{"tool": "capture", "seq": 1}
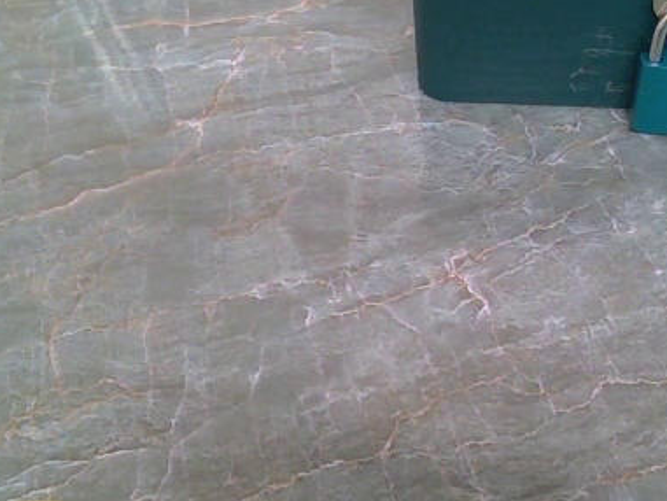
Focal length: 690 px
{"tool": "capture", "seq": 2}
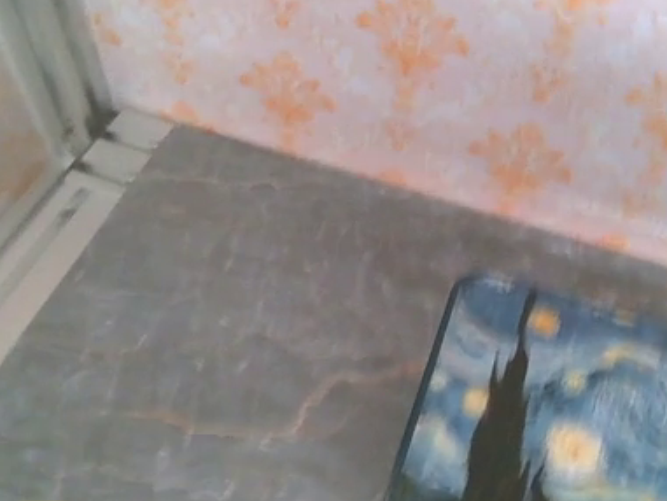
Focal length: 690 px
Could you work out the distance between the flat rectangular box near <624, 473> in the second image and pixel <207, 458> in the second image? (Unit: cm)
18.3 cm

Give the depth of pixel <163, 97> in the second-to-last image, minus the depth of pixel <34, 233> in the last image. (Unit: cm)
-14.9 cm

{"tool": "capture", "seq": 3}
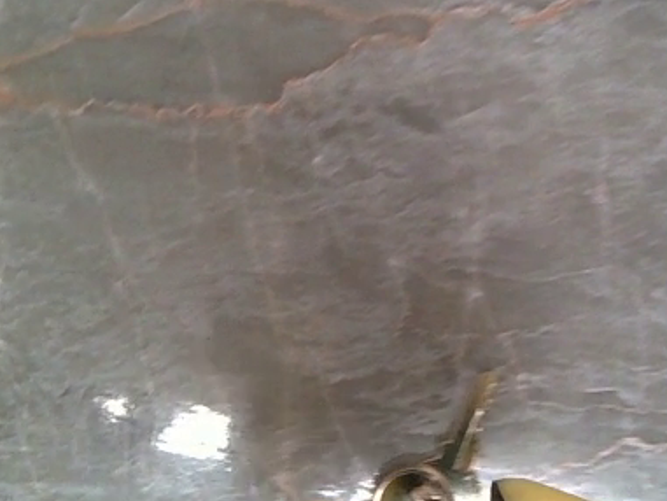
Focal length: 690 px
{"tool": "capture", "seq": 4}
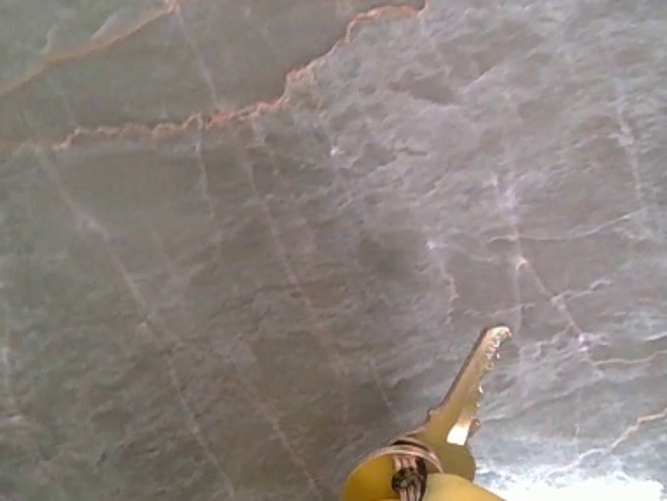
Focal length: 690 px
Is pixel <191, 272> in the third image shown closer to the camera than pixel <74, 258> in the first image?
yes

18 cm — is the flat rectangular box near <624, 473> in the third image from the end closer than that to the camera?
no

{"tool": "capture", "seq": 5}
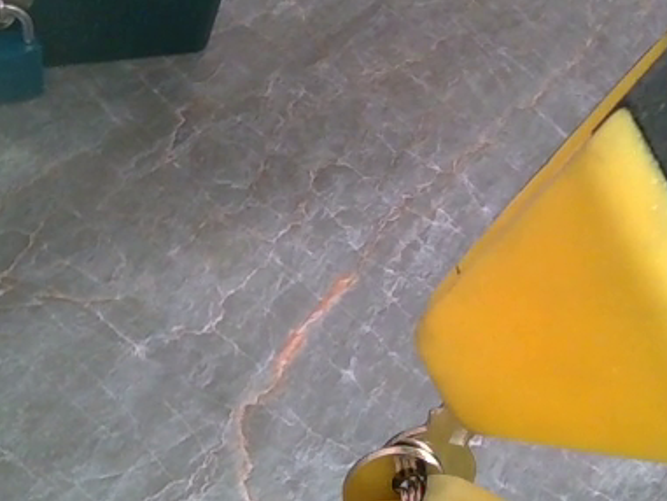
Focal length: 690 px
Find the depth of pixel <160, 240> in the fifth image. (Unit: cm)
26.7 cm

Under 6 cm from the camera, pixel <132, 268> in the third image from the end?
no

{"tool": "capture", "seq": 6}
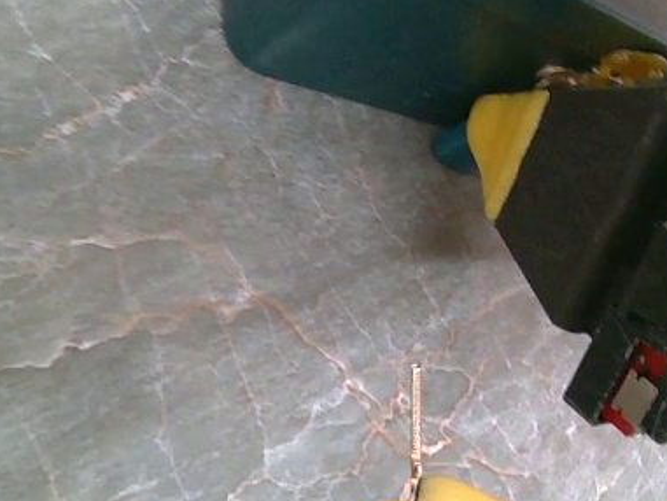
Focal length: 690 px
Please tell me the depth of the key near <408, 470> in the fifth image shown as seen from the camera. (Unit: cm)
9.1 cm

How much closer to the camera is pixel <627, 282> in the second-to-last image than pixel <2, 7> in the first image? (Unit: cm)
26.7 cm

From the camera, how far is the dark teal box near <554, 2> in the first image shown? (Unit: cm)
20.0 cm

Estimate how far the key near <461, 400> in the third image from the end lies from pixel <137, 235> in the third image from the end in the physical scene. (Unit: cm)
5.5 cm

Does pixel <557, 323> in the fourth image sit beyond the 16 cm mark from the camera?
no

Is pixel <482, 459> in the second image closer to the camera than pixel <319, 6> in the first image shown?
yes

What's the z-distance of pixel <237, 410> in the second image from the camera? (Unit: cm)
33.5 cm

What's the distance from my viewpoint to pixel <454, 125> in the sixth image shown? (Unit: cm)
21.0 cm

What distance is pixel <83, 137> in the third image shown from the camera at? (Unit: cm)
11.3 cm

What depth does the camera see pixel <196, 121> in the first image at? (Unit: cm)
25.4 cm

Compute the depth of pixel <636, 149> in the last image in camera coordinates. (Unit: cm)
14.1 cm

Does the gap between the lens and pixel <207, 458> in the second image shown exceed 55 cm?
no

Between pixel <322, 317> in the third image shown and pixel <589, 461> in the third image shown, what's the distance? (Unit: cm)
5.3 cm

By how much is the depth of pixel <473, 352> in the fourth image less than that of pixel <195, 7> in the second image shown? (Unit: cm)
28.7 cm

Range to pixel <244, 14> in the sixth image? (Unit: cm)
17.2 cm

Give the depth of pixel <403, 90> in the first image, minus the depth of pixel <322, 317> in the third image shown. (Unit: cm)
13.2 cm

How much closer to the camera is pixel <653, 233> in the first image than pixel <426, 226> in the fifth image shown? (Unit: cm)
12.1 cm

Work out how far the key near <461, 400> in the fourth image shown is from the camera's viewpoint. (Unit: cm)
10.7 cm

